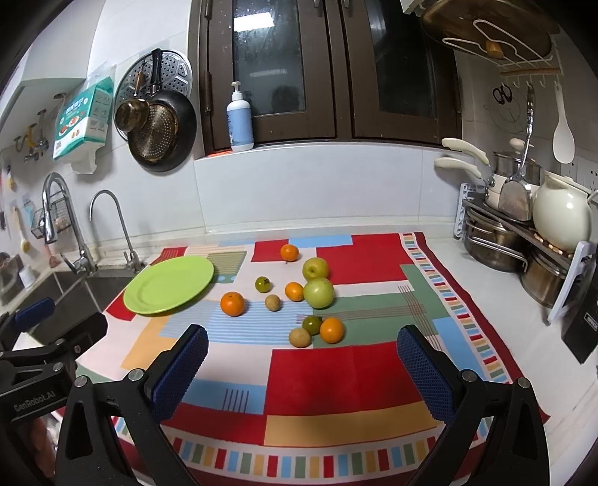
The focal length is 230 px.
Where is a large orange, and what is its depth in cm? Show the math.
Pixel: (331, 329)
Edges: (319, 330), (344, 330)
Size in pixels = 344 − 319 = 25 px
Actual size ≈ 3.3 cm
Depth = focal length × actual size / size in pixels = 230 × 3.3 / 25 = 30.4 cm
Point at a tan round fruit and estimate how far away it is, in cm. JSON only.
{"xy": [273, 301], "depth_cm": 36.8}
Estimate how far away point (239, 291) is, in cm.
42.9
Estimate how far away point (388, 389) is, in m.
0.227
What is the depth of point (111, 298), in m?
0.450
